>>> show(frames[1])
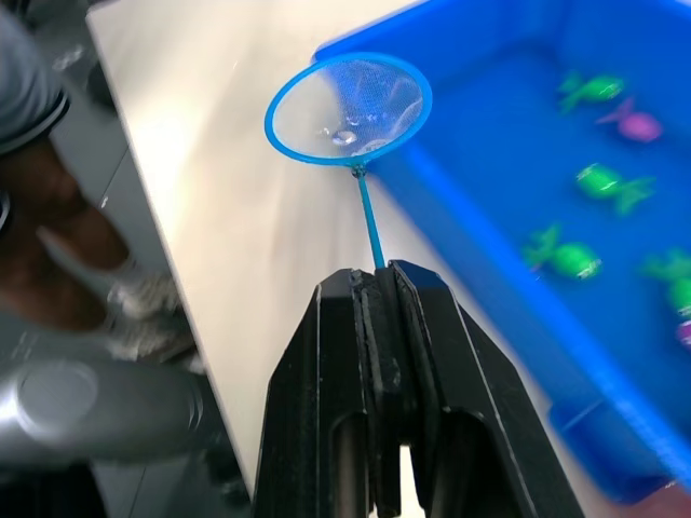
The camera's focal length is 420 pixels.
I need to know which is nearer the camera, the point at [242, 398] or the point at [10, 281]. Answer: the point at [242, 398]
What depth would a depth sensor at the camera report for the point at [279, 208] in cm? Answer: 31.8 centimeters
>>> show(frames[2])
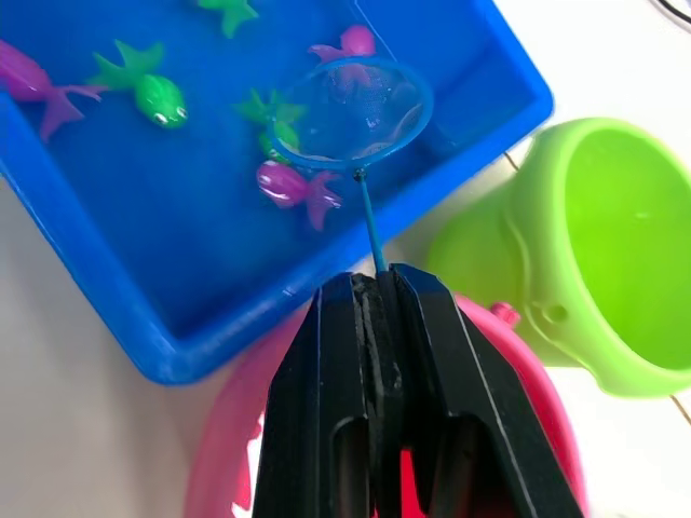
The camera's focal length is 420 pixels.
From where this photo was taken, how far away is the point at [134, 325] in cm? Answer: 11.3 centimeters
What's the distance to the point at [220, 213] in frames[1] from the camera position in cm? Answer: 32.6 centimeters
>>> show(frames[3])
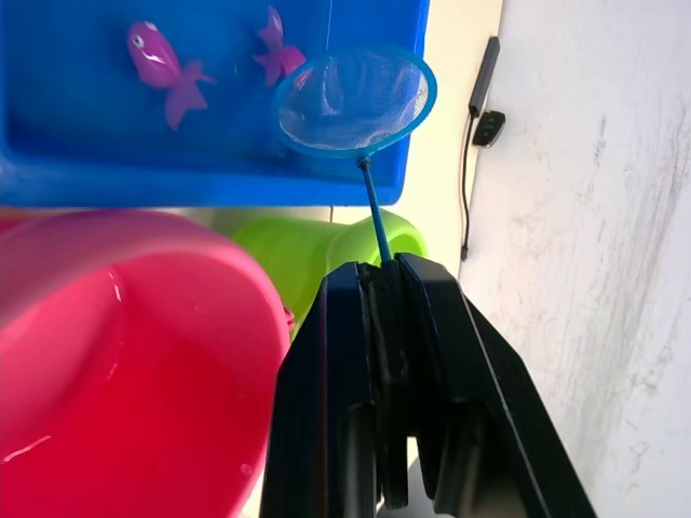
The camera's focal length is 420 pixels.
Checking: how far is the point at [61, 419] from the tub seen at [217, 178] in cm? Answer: 12.4 centimeters
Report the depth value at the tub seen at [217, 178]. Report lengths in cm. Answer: 15.2 centimeters
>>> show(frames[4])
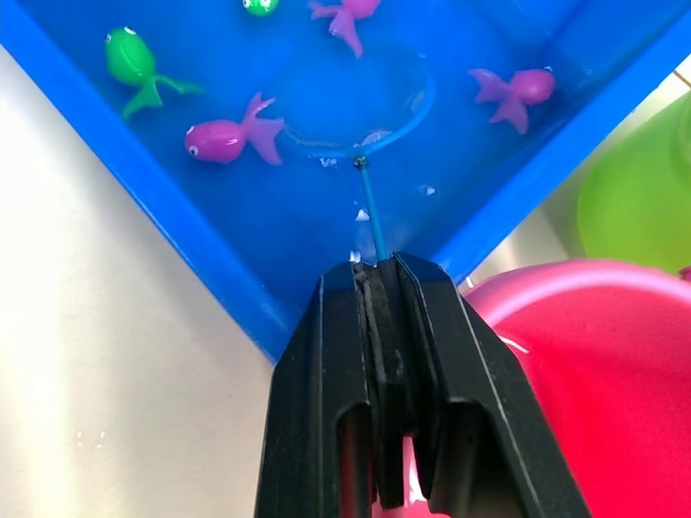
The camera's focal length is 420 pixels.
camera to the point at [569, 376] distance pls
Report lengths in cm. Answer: 15.7 centimeters
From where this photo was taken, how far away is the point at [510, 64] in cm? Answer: 20.3 centimeters
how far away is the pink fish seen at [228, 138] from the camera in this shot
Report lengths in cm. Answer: 17.1 centimeters
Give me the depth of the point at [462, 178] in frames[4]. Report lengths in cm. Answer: 18.8 centimeters
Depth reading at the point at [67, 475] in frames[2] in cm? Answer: 14.7 centimeters
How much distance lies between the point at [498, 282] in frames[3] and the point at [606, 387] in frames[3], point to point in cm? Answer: 20.7 centimeters
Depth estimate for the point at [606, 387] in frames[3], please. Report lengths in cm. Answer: 59.1 centimeters
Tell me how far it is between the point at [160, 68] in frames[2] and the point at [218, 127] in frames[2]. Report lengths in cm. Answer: 3.4 centimeters
